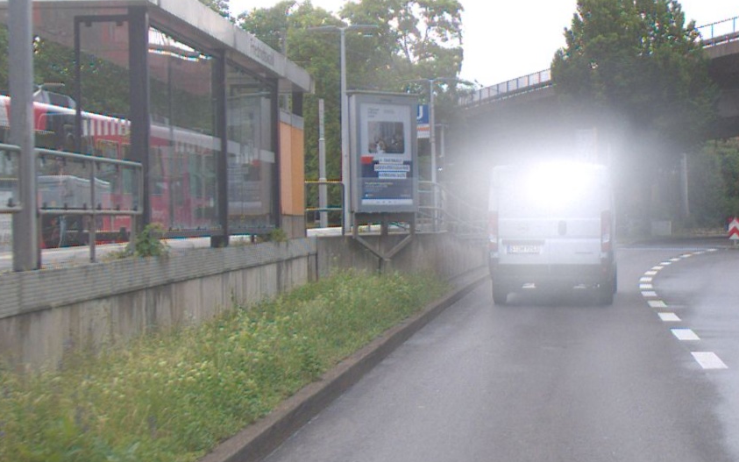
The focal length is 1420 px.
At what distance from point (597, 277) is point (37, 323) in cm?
1297

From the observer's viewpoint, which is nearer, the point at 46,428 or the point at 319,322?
the point at 46,428

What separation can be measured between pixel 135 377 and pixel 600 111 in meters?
60.9

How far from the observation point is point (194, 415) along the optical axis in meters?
8.57

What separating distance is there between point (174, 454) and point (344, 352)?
5747 mm

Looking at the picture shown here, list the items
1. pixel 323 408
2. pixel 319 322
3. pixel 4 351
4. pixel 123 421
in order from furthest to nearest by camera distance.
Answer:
1. pixel 319 322
2. pixel 323 408
3. pixel 4 351
4. pixel 123 421

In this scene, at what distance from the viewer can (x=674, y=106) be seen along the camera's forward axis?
207ft

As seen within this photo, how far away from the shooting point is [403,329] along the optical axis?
16.5 m

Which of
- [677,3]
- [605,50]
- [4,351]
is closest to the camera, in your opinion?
[4,351]

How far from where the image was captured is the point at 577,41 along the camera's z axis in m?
64.2

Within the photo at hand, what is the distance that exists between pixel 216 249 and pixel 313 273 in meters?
7.07

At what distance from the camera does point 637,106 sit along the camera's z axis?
213 feet

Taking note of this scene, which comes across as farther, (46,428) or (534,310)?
(534,310)

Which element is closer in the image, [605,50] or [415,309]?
[415,309]

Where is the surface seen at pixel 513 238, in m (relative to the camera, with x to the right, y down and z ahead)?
(2.27, 0.10, 22.32)

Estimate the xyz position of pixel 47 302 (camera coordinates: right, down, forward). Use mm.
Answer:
(-2388, 506, 10750)

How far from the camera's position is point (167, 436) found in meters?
8.12

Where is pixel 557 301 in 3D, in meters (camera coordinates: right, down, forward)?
(3.11, 1.11, 23.38)

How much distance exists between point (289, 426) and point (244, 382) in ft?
1.53

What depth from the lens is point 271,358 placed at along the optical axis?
11143 millimetres

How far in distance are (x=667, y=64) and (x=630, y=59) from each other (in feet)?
6.68

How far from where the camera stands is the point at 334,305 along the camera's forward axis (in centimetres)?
1707

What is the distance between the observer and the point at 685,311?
2053 cm
